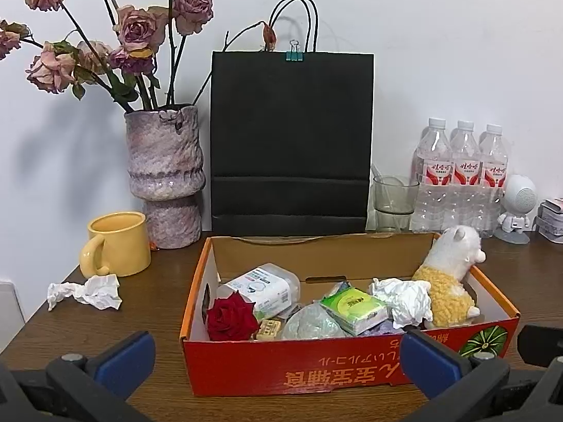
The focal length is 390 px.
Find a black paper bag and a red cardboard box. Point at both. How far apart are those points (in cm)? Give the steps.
Black paper bag: at (291, 141), depth ≈ 59.6 cm
Red cardboard box: at (348, 371), depth ≈ 33.8 cm
Offset in the image plane ≈ 27.9 cm
Depth offset = 59.6 - 33.8 = 25.8 cm
Straight-line distance = √(offset in the image plane² + depth offset²) = √(27.9² + 25.8²) = 38.0 cm
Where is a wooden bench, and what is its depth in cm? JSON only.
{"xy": [161, 289], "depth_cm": 54.2}
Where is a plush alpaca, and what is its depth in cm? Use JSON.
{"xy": [451, 278], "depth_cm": 43.0}
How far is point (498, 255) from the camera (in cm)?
64.2
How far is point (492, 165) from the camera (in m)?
0.659
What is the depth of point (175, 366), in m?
0.389
